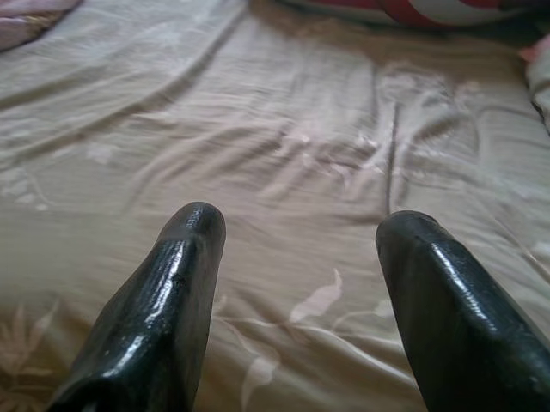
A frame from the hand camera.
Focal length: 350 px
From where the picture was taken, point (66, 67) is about 50.2 cm away.
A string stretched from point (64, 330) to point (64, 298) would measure 2.6 cm.
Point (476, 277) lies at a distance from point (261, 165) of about 36.0 cm.
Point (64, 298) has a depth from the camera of 29.4 cm.
